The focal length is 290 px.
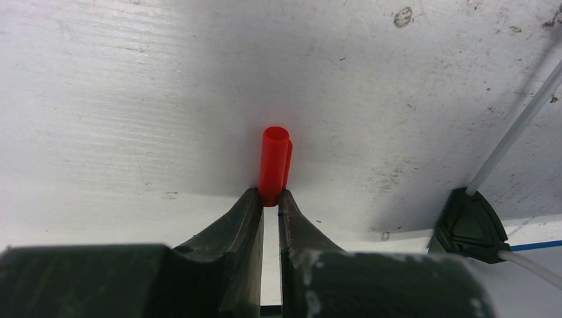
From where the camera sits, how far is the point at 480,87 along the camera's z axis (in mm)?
124

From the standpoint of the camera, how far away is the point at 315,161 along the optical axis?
14.2 centimetres

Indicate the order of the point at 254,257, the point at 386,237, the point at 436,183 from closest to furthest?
the point at 254,257, the point at 436,183, the point at 386,237

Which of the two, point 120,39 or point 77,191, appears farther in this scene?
point 77,191

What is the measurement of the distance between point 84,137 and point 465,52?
0.156 m

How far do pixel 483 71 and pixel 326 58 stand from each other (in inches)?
2.74

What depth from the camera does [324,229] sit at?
0.182 meters

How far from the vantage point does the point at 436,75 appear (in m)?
0.117

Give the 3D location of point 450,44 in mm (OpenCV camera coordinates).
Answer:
(66, -45, 109)

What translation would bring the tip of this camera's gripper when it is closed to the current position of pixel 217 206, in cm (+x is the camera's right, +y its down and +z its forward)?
(-2.8, 0.6, 0.4)

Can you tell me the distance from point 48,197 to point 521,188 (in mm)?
268

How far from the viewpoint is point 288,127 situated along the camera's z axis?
12.5 cm

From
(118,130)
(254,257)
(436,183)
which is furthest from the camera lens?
(436,183)

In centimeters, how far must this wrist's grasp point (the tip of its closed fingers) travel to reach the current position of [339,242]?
7.5

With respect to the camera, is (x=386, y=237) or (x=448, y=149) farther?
(x=386, y=237)

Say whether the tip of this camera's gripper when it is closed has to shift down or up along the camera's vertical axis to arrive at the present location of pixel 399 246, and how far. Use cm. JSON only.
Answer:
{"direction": "down", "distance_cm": 4.5}

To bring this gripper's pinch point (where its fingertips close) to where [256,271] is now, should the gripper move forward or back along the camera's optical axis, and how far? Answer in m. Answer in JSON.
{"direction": "back", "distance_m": 0.057}

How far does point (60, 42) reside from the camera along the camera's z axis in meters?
0.091

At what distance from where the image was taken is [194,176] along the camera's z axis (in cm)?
13.7

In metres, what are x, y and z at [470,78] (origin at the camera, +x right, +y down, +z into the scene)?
(0.081, -0.036, 0.121)

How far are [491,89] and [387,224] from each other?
98mm

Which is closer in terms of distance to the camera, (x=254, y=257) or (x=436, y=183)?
(x=254, y=257)

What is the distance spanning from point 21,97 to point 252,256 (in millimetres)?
99

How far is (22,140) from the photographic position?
11.2 centimetres

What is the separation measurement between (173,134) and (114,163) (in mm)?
31

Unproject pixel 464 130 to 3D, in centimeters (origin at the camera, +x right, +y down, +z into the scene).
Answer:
(9.2, -1.6, 14.0)

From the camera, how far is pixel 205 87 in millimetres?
108
